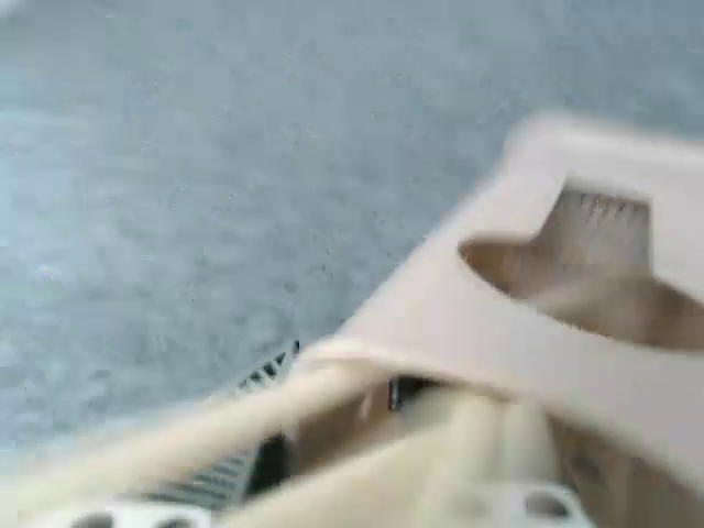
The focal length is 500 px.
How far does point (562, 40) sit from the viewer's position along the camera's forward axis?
1.013 feet

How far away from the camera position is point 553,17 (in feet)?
1.061

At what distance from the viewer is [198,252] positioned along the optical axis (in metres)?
0.260

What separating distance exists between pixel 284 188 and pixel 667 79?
221mm

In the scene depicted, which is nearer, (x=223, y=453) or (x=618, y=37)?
(x=223, y=453)

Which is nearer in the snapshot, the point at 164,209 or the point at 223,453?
the point at 223,453

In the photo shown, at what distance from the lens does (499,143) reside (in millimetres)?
269

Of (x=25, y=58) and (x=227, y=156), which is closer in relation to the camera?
(x=227, y=156)

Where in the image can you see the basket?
(517, 319)

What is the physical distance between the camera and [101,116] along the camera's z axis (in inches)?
13.34

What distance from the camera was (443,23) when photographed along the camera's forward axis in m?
0.337

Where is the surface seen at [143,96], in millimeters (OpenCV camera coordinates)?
(-143, -117, 344)

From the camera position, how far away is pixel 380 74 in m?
0.318

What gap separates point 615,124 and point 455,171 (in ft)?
0.288

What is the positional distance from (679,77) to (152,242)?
304mm

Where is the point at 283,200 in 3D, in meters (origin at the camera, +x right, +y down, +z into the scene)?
(-0.037, -0.036, 0.270)

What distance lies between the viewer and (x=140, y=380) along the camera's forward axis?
224 millimetres

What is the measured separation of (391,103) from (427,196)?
0.078m
